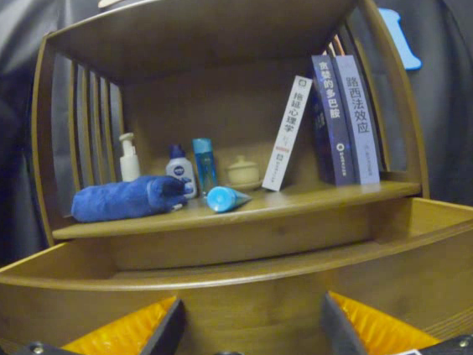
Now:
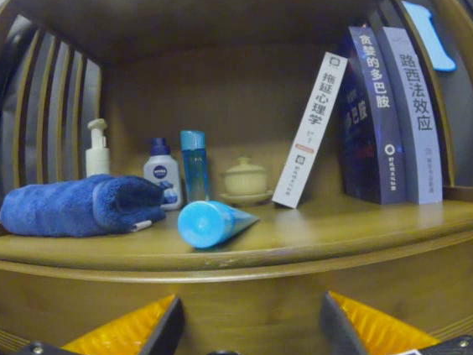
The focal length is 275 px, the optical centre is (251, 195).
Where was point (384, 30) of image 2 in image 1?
[336, 58]
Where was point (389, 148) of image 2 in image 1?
[340, 146]
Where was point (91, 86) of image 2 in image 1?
[115, 104]
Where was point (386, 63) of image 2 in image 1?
[337, 83]
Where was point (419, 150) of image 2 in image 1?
[359, 147]
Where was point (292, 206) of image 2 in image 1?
[276, 190]
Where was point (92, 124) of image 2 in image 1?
[124, 137]
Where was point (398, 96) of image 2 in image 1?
[345, 109]
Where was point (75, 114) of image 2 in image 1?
[107, 128]
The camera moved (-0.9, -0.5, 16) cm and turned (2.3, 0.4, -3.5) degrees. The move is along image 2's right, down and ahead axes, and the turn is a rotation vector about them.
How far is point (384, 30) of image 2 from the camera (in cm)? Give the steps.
In image 1: (336, 58)
Lens distortion: too large to triangulate
Depth by eye ≈ 25.4 cm
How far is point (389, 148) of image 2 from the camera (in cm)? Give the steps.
In image 1: (340, 146)
Lens distortion: too large to triangulate
Depth by eye ≈ 29.3 cm
